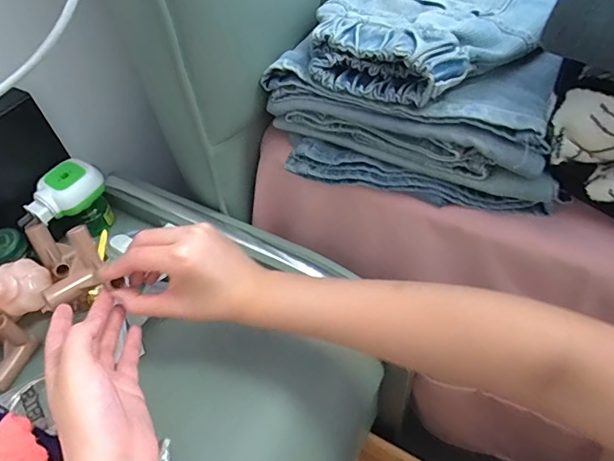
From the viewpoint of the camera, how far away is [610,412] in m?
0.241

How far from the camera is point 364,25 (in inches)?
14.76

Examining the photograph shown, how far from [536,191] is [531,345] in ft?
0.469

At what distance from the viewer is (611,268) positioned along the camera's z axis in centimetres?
35.5

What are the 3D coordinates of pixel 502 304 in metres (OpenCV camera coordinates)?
(0.121, 0.045, 0.282)

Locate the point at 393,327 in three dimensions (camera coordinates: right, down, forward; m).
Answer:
(0.057, 0.063, 0.300)

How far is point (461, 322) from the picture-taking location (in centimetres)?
28.2

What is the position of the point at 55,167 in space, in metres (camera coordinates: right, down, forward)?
(-0.271, -0.068, 0.478)

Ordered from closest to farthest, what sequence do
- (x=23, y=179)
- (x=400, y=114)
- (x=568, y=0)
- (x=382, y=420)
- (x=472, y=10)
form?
(x=568, y=0), (x=400, y=114), (x=472, y=10), (x=23, y=179), (x=382, y=420)

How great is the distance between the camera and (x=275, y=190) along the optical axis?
0.499m

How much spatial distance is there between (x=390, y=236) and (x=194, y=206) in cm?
22.7

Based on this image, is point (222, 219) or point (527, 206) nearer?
point (527, 206)

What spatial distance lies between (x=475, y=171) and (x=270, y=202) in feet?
0.755

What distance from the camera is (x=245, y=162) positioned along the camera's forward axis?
0.483 metres

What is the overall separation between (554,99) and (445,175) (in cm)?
9.9

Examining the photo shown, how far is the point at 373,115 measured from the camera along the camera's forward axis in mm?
373

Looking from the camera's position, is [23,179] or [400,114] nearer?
[400,114]

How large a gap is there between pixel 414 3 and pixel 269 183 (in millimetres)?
234

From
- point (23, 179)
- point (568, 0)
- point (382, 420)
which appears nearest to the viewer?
point (568, 0)

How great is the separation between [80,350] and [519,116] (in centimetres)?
33.6

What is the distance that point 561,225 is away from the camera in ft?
1.226

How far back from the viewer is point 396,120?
36.5 centimetres

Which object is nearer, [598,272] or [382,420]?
[598,272]
